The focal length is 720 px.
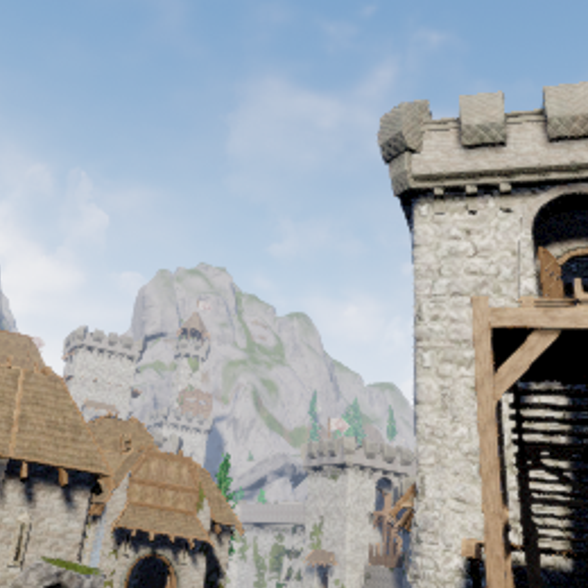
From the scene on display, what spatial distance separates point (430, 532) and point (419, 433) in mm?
2626

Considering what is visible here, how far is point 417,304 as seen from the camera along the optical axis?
78.0 ft

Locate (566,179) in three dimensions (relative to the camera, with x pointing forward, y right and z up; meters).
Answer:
(23.35, 8.22, 3.75)

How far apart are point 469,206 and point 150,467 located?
28447 millimetres

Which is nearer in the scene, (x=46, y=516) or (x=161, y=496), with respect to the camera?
(x=46, y=516)

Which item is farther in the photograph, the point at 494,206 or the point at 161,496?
the point at 161,496

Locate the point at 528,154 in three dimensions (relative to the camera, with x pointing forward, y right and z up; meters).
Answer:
(23.78, 7.28, 4.63)

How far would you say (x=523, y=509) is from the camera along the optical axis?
16.6 metres

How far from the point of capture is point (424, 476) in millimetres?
22111

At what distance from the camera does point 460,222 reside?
2415 centimetres

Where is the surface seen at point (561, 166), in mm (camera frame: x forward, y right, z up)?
(23355, 8123, 4173)

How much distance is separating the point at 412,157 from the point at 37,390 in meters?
15.7

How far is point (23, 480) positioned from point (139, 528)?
20.5 metres

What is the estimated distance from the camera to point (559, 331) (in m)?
12.3

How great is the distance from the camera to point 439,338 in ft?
75.9

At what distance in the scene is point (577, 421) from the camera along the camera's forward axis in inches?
626

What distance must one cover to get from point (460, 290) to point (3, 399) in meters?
15.8

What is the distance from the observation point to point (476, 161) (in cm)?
2416

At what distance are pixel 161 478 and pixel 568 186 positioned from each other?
30.7 m

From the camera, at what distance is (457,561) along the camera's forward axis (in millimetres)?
20655
